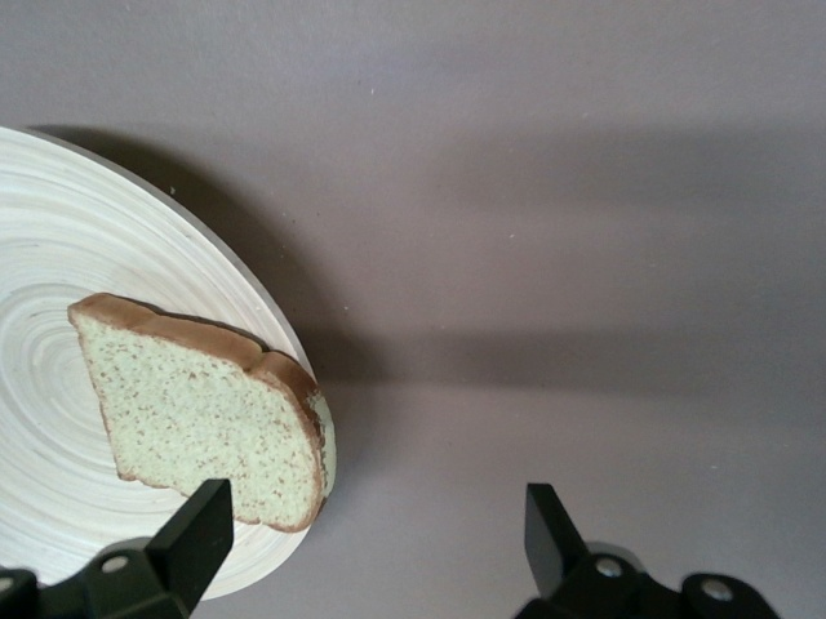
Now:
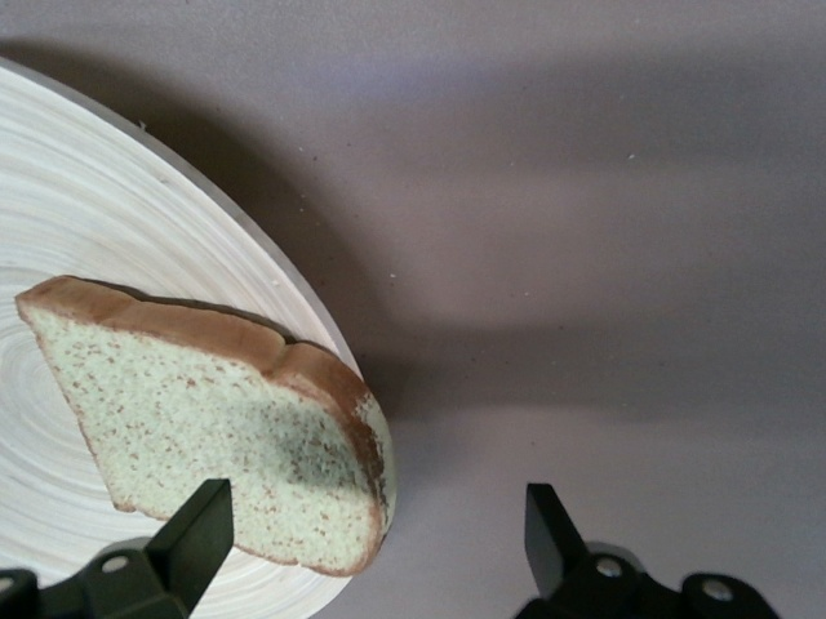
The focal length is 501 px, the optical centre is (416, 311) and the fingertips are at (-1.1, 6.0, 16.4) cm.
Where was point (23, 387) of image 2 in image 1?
[56, 376]
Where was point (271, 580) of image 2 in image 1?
[240, 544]
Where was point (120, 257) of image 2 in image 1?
[147, 282]
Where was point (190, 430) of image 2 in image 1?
[187, 411]
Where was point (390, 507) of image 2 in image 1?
[329, 474]
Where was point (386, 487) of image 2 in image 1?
[326, 458]
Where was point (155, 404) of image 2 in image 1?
[163, 391]
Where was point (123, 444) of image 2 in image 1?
[133, 422]
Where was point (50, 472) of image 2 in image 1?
[67, 448]
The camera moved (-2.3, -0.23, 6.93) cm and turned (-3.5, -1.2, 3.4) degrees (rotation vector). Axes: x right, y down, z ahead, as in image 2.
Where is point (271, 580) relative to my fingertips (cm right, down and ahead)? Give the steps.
Match in image 1: (240, 544)
Lens distortion: small
Corrected for the turn = (240, 544) rotated by (3.5, 1.2, -3.4) degrees = (269, 516)
Parallax in y = 516 − 580 = -64 px
Pixels from centre = 516 − 311 = 205 px
Depth = (focal length × move down − pixels from centre × move ahead) / parallax = (501 × (-0.23) − 205 × 6.93) / (-64) = (-115.23 − 1420.65) / (-64) = -1535.88 / (-64) = 24.0 cm
Right of the camera ≈ -7.0 cm
Down from the camera ≈ 13.0 cm
From the fingertips = (right, down, depth) − fingertips = (-7.0, 13.0, 24.0) − (-1.1, 6.0, 16.4) = (-5.9, 7.0, 7.6) cm
Between the fingers? no
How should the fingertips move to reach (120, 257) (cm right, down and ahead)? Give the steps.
Match in image 1: (147, 282)
Lens distortion: small
Corrected for the turn = (147, 282) rotated by (3.5, 1.2, -3.4) degrees = (157, 267)
Parallax in x = 157 − 120 = 37 px
Pixels from centre = 157 − 416 = -259 px
Depth = (focal length × move right − pixels from centre × move ahead) / parallax = (501 × (-2.3) − (-259) × 6.93) / 37 = (-1152.3 − (-1794.87)) / 37 = 642.57 / 37 = 17.4 cm
Right of the camera = (x − centre x) × depth / focal length = (120 − 416) × 17.4 / 501 = -10.3 cm
Down from the camera = (y − centre y) × depth / focal length = (257 − 311) × 17.4 / 501 = -1.9 cm
From the fingertips = (right, down, depth) − fingertips = (-10.3, -1.9, 17.4) − (-1.1, 6.0, 16.4) = (-9.2, -7.9, 1.0) cm
Between the fingers? no
